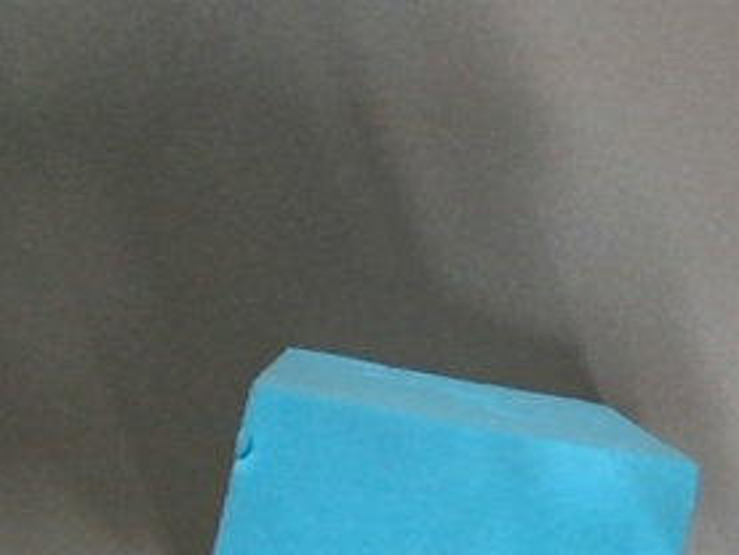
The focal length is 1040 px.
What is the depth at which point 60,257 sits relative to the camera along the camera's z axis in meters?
0.191

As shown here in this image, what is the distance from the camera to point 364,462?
0.136m

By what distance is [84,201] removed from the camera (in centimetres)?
19.1

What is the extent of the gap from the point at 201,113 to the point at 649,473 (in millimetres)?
103

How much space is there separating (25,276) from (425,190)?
7.1 cm

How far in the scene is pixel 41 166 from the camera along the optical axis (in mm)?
191

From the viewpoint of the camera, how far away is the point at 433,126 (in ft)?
0.624

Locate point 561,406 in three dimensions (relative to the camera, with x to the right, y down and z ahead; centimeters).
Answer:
(3.3, 2.2, 17.6)

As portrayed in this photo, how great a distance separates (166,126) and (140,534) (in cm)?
7.2

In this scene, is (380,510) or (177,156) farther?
(177,156)

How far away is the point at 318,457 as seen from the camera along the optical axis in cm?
13.6

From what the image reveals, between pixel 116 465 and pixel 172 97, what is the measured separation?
0.066m

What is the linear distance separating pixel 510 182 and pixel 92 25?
0.079m

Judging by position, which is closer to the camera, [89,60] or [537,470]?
[537,470]

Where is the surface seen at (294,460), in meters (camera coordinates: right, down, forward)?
(-0.009, 0.023, 0.136)

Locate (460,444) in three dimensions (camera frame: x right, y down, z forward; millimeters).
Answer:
(12, 22, 136)

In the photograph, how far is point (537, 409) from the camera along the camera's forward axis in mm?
170

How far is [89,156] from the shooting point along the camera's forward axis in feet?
0.625

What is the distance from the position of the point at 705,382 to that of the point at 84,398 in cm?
11.3

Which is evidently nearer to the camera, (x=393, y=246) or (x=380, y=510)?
(x=380, y=510)

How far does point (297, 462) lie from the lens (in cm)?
13.6
